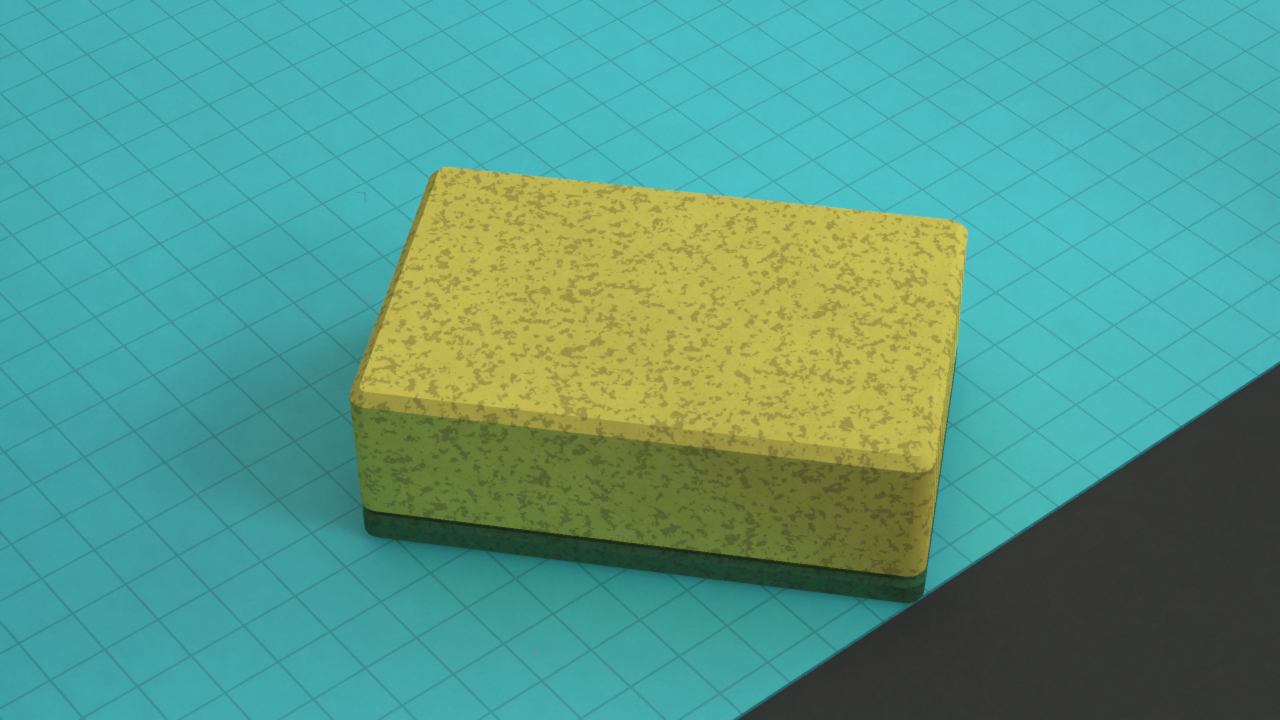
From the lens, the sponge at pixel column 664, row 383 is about 48 cm away.
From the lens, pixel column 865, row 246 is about 51 cm away.
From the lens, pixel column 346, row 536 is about 50 cm away.
